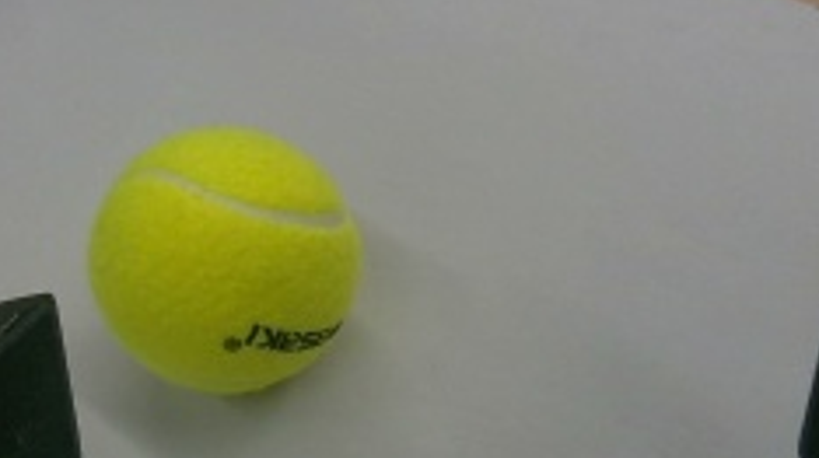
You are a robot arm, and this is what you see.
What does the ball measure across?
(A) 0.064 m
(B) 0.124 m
A
